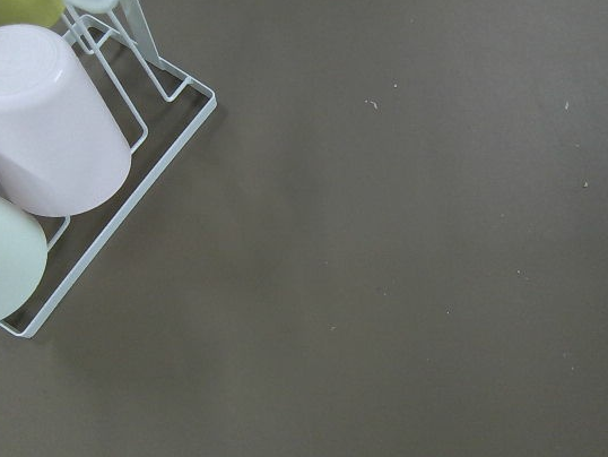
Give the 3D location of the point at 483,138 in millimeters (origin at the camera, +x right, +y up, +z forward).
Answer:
(147, 74, 431)

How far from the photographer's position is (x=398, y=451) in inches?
14.07

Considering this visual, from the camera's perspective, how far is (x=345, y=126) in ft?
1.405

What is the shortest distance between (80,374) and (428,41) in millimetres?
382

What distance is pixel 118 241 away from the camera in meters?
0.391

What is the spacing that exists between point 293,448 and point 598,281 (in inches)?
10.33

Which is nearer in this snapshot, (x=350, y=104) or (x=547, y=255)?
(x=547, y=255)

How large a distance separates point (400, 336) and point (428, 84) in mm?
212

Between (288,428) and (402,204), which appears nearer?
(288,428)

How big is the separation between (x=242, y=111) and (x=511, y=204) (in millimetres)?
227

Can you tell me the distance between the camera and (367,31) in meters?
0.456

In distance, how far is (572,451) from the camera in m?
0.363

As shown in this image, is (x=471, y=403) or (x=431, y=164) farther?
(x=431, y=164)

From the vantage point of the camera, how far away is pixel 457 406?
368 mm

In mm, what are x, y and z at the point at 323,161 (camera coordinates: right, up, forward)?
(16, 53, 418)

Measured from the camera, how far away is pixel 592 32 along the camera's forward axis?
46.8 cm

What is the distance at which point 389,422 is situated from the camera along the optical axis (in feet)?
1.190
